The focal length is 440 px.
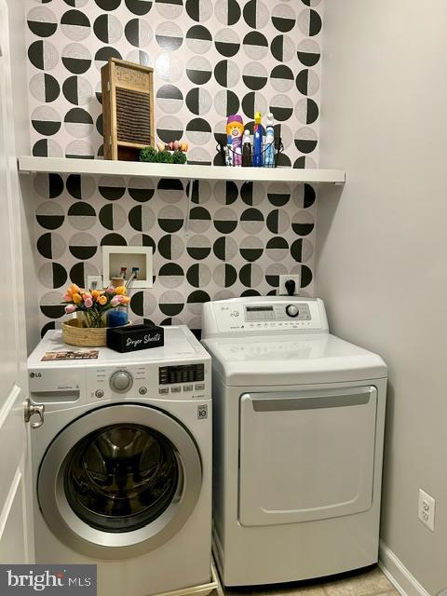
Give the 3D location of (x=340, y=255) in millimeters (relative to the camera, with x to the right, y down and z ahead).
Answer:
(586, -212, 2217)

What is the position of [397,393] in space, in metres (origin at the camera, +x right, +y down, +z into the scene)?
(0.70, 0.39, 1.79)

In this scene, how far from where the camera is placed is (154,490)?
5.90ft

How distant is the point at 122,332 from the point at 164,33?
151 centimetres

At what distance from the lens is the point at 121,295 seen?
1.89 metres

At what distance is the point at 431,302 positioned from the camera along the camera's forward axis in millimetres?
1570

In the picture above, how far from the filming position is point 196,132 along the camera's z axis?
7.48ft

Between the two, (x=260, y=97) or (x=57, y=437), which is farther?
(x=260, y=97)

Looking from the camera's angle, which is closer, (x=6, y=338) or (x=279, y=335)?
(x=6, y=338)

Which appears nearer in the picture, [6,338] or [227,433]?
[6,338]

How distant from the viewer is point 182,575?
175 cm

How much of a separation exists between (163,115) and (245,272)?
35.8 inches

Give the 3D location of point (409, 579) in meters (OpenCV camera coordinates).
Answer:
(0.72, 1.09, 1.71)

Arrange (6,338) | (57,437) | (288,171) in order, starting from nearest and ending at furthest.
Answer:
(6,338)
(57,437)
(288,171)

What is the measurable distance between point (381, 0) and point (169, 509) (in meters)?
2.24

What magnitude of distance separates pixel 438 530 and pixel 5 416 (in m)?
1.48

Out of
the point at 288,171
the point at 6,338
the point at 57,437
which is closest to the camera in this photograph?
the point at 6,338

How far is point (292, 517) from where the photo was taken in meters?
1.74

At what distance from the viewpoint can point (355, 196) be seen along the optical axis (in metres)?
2.06

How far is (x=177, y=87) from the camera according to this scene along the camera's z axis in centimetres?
223

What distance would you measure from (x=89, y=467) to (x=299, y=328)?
1163 mm

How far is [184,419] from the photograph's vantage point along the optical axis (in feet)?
5.46

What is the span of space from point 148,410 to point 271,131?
144 cm
